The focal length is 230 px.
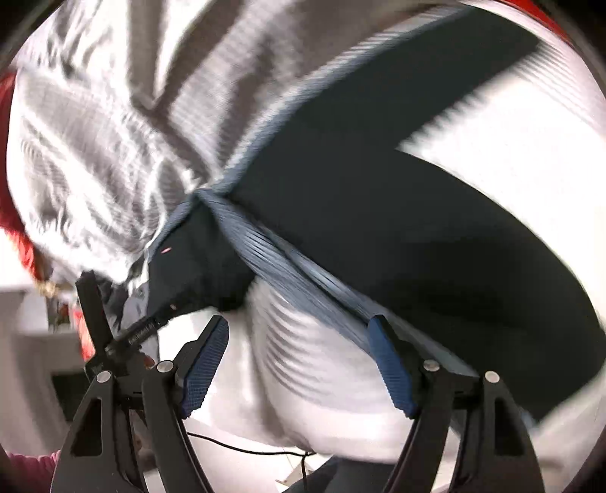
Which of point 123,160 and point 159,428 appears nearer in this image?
point 159,428

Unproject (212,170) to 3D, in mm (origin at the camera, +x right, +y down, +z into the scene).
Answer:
(-138, -142, 349)

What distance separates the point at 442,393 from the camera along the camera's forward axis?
0.06m

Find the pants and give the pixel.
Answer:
(398,235)

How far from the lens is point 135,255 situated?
548 mm

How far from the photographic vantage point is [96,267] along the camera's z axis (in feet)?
1.95

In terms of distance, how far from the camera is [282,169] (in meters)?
0.26

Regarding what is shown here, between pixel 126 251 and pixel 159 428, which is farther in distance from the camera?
pixel 126 251

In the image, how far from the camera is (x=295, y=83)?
0.747ft

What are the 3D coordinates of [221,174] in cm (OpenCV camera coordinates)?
(-12.5, -13.8, 35.9)

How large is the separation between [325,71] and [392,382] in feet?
0.99

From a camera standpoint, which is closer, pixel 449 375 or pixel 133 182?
pixel 449 375

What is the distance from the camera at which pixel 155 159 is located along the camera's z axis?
310 millimetres

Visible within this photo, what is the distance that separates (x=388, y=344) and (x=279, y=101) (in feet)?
0.96

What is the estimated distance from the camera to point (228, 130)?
0.28 meters

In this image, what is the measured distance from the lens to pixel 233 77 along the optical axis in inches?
8.21

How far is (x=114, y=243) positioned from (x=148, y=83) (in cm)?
45.6

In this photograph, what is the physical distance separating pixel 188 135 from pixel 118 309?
0.83 metres
